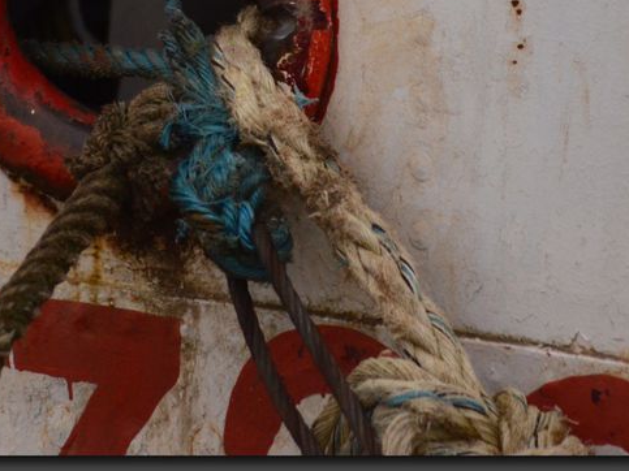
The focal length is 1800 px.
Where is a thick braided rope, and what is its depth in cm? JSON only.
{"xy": [358, 241], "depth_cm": 183.1}
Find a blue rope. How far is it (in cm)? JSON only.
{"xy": [202, 130], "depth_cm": 188.0}
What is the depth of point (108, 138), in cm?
191.9
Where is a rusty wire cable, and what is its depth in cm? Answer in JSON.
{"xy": [315, 345], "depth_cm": 183.2}
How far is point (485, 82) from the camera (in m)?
1.91
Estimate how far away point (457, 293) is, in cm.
194.6
